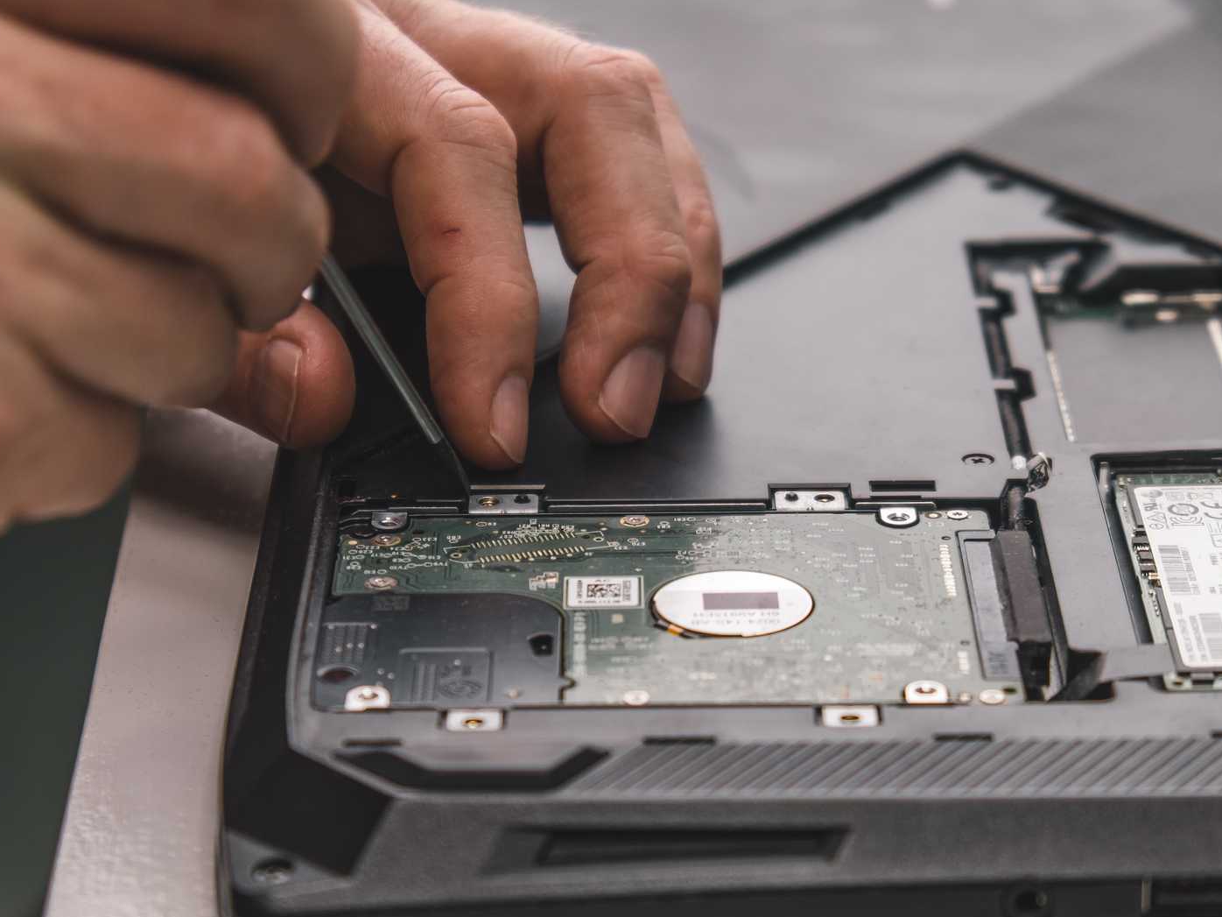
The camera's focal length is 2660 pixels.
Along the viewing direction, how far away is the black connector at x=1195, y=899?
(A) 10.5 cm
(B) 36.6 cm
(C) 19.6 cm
B
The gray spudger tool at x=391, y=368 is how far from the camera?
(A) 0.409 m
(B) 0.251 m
A
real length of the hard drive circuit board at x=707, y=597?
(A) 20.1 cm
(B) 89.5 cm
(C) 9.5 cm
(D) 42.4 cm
C
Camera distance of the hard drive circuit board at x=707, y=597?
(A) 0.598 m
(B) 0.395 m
B
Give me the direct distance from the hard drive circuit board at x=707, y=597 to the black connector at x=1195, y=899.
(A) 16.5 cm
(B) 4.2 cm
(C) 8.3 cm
C
